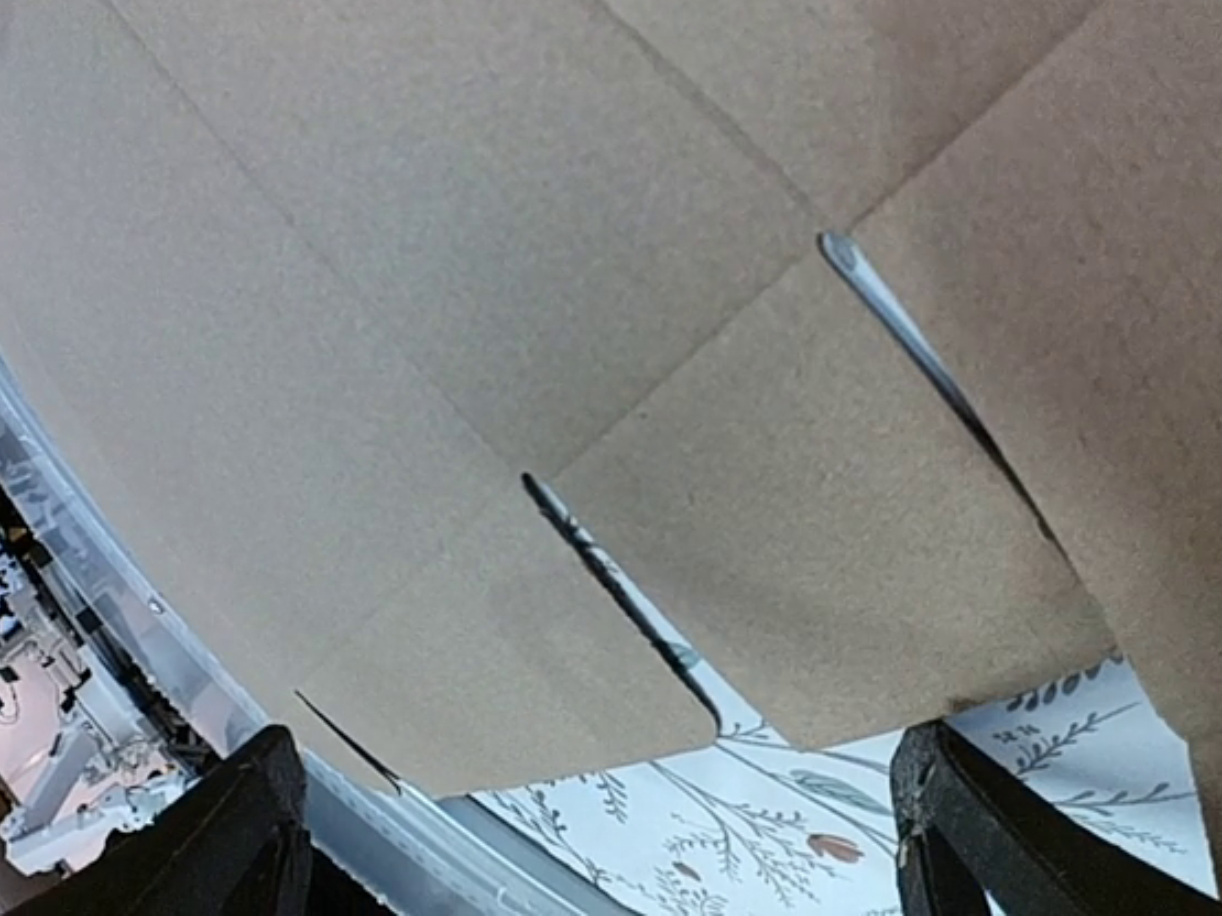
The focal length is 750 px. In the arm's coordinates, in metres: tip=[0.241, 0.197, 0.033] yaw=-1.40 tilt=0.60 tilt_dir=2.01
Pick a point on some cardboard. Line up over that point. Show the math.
Cardboard: at (802, 507)
Going straight down, the gripper lands at: (684, 649)
Error right in the image ≈ 0.012 m
Error up in the image ≈ 0.036 m
Image right, in the arm's axes = (cos(yaw), sin(yaw)) = (cos(-1.40), sin(-1.40)) = (0.170, -0.985)
Image up, in the arm's axes = (-sin(yaw), cos(yaw)) = (0.985, 0.170)
Move = error right · image right + error up · image up = 0.012 · (0.170, -0.985) + 0.036 · (0.985, 0.170) = (0.037, -0.006) m
Target = tip + move = (0.241, 0.197) + (0.037, -0.006) = (0.278, 0.191) m
Distance to move = √(0.037² + (-0.006)²) = 0.037 m
Lined up to begin with (within 0.02 m)? 0.037 ≥ 0.02, so no
